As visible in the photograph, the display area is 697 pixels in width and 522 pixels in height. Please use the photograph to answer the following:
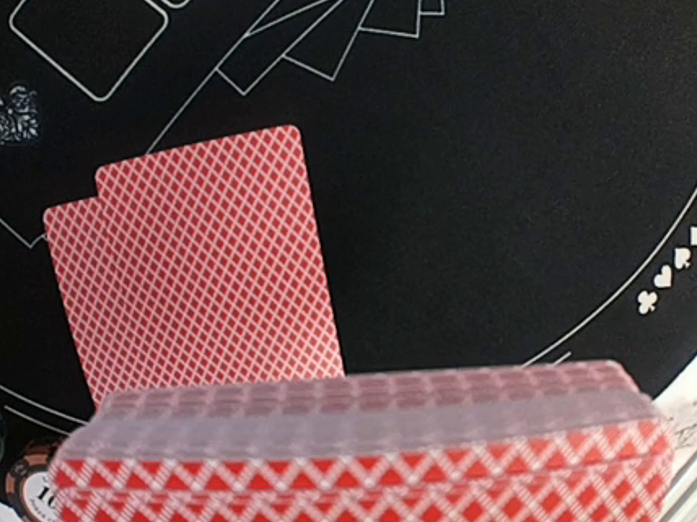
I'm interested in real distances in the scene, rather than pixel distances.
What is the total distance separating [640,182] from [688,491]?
153 millimetres

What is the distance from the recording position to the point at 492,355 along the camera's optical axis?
7.00 inches

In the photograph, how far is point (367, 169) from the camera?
0.161 meters

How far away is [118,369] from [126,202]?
0.054 m

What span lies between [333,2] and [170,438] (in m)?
0.138

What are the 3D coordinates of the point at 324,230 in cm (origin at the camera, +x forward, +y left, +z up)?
(16.4, 0.7, 0.9)

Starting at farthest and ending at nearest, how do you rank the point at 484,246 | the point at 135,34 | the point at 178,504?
the point at 484,246
the point at 135,34
the point at 178,504

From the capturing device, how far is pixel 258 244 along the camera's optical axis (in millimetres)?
162

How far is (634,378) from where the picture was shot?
186 millimetres

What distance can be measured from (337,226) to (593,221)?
0.280ft

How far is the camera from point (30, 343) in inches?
6.36

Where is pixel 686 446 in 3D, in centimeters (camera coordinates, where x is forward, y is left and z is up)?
(20.0, -14.8, -8.0)

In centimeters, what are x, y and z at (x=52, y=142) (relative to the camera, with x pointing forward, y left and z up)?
(15.0, 9.1, 3.7)

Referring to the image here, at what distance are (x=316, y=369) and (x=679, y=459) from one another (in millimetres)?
167

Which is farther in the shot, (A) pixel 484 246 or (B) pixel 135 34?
(A) pixel 484 246

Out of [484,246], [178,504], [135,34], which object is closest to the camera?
[178,504]

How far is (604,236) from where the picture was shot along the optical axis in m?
0.173

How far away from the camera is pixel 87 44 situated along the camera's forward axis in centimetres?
14.5

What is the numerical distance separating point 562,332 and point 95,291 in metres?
0.155

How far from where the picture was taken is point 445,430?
4.7cm

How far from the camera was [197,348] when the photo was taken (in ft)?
0.546

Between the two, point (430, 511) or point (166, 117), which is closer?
point (430, 511)

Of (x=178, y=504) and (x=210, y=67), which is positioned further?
(x=210, y=67)
